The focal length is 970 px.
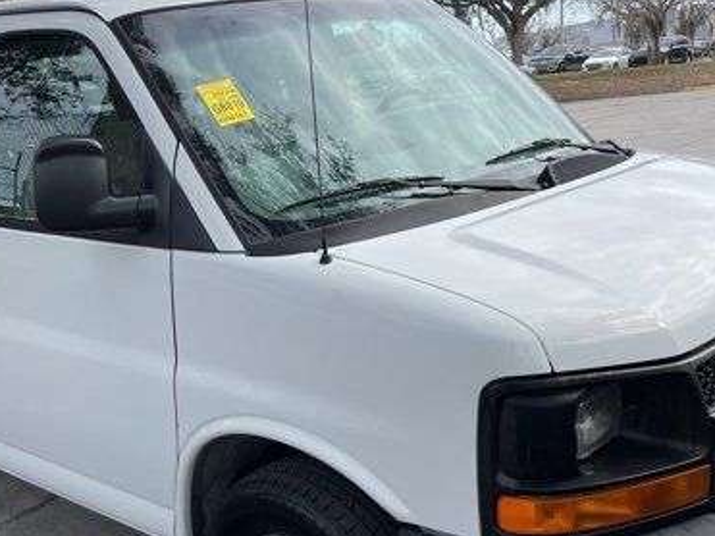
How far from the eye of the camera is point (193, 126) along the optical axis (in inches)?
105

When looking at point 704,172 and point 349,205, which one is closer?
point 349,205

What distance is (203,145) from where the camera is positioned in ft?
8.65

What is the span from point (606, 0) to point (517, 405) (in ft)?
156

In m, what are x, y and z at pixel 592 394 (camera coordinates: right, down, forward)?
(0.50, 0.27, 2.11)

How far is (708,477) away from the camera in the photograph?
87.1 inches

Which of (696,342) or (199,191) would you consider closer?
(696,342)

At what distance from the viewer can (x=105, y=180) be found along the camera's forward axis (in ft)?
8.35

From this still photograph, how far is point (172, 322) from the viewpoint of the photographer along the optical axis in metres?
2.68

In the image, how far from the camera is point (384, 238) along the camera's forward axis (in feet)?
8.19

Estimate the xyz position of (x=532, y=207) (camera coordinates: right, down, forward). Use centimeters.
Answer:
(48, -16, 273)

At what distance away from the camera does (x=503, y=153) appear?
316 cm

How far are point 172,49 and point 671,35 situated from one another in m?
81.2

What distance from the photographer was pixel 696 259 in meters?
2.46

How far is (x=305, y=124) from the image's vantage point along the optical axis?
279cm

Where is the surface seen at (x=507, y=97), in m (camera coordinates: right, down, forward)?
(0.52, -0.59, 3.49)

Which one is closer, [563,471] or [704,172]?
[563,471]

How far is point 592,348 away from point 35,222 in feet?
6.01

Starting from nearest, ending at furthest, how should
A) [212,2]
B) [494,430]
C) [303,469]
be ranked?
[494,430]
[303,469]
[212,2]

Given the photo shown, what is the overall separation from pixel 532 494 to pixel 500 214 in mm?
851

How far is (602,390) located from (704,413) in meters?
0.23

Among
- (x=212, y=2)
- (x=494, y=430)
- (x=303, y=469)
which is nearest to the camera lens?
(x=494, y=430)

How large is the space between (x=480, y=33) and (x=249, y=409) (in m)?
2.10
